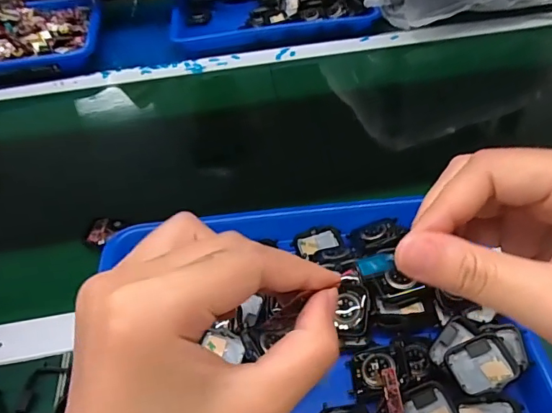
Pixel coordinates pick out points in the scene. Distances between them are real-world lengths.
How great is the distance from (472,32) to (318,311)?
0.675 m

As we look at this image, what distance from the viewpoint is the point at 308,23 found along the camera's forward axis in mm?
713

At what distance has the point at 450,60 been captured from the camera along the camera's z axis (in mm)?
738

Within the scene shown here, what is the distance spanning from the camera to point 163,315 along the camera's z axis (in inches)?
5.13

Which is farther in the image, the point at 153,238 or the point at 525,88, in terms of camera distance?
the point at 525,88

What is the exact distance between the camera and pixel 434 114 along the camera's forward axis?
0.826 meters

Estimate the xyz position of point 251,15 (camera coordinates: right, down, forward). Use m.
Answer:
(-0.037, -0.304, 0.781)

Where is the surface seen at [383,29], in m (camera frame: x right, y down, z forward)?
(0.169, -0.276, 0.739)

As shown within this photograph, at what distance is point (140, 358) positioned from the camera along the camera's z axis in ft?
0.422

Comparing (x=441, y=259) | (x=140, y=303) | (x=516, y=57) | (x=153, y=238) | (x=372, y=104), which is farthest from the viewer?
(x=372, y=104)

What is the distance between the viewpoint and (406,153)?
4.672 feet

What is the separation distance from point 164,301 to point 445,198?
0.100 meters

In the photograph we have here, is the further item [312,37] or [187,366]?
[312,37]

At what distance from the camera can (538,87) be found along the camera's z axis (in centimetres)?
81.0

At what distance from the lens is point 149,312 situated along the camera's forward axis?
0.129 metres

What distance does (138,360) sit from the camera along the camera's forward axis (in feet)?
0.422

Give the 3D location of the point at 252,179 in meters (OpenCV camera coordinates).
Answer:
(-0.056, -0.066, 1.202)

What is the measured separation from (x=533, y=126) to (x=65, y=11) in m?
1.325

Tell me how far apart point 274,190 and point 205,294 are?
42.26 inches

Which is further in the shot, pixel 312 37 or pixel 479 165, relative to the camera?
pixel 312 37

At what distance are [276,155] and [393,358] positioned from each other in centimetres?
89.6

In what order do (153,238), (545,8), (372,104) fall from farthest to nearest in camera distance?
(372,104) → (545,8) → (153,238)

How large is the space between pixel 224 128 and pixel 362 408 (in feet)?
3.051
